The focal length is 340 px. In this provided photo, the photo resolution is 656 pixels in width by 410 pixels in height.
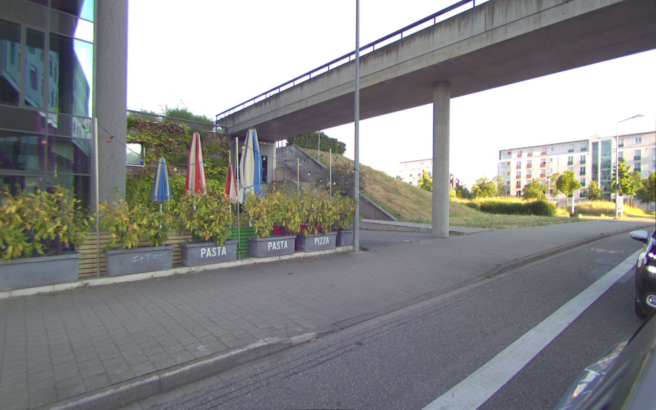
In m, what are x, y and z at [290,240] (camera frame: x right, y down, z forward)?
(-0.75, 0.86, 7.76)

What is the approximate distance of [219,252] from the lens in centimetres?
663

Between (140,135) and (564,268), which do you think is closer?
(564,268)

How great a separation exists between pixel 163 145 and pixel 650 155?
103 m

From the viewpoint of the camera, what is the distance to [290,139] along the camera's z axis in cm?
2792

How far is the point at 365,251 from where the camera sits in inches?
343

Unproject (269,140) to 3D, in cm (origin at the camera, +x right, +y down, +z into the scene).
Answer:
(-380, -411, 2380)

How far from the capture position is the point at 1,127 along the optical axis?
10.9 m

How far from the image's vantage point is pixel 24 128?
11343mm

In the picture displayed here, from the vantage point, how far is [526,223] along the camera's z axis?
18.1m

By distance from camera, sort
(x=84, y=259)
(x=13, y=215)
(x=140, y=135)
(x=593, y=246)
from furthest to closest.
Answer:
(x=140, y=135)
(x=593, y=246)
(x=84, y=259)
(x=13, y=215)

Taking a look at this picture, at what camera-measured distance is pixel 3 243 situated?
15.1ft

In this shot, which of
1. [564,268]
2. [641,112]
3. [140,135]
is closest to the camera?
[564,268]

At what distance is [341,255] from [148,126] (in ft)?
49.7

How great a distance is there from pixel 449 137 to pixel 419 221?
275 inches

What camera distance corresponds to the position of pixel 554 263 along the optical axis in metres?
7.89

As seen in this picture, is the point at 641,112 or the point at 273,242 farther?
the point at 641,112

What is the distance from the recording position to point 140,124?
18.2 meters

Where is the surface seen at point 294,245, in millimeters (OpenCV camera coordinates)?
(-671, 986, 7850)

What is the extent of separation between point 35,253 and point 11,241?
40 centimetres

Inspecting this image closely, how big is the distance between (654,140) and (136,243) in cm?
10779

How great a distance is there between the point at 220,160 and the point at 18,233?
1672cm

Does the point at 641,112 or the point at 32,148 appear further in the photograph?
the point at 641,112
